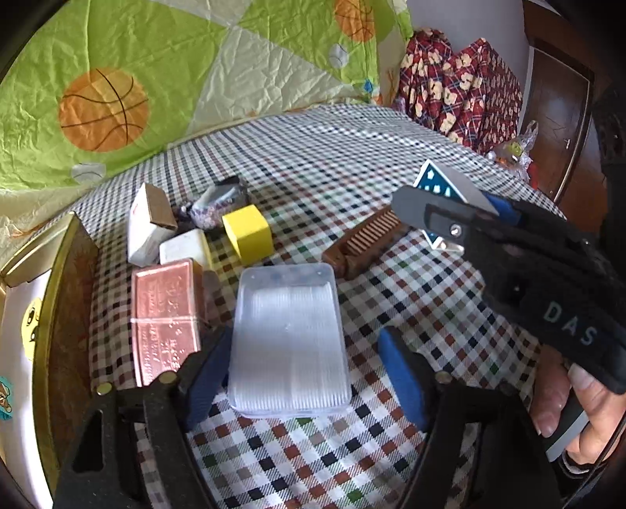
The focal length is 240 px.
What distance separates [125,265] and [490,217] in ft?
0.817

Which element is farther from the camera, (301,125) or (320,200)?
(301,125)

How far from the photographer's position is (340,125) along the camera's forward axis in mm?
369

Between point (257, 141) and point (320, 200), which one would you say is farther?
point (257, 141)

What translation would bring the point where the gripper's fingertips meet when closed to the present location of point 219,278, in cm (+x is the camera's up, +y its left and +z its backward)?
(2.8, 5.9, -2.6)

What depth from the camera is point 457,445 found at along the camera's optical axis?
0.041 metres

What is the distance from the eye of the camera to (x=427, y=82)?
489mm

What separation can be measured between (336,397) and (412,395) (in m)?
0.032

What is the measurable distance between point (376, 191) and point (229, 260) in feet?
0.511

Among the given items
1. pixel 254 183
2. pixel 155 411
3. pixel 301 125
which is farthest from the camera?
pixel 301 125

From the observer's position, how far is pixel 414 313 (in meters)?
0.135

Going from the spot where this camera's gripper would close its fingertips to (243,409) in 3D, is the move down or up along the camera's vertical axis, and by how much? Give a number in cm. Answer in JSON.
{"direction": "down", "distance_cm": 2.5}

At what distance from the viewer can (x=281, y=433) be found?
94 mm

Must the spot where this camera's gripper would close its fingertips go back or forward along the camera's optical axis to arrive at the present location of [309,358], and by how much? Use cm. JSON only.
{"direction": "back", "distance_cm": 3.3}

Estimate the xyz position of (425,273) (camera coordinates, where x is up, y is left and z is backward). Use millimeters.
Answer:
(-4, -85, -155)

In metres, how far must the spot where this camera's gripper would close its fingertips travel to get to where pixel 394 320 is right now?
0.053

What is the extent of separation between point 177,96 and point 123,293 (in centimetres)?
32.9

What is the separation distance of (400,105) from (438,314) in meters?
0.713

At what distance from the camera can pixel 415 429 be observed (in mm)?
91

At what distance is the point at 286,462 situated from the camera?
0.084 meters

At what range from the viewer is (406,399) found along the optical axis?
74 millimetres

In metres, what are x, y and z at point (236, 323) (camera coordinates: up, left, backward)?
(-0.027, 0.034, -0.111)

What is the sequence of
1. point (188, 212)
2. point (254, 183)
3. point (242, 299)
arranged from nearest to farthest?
1. point (242, 299)
2. point (188, 212)
3. point (254, 183)

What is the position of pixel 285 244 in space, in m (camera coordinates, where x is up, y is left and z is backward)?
(0.017, 0.015, -0.176)

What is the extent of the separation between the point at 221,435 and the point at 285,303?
0.077 m

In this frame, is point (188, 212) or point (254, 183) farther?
point (254, 183)

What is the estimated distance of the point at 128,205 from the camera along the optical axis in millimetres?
232
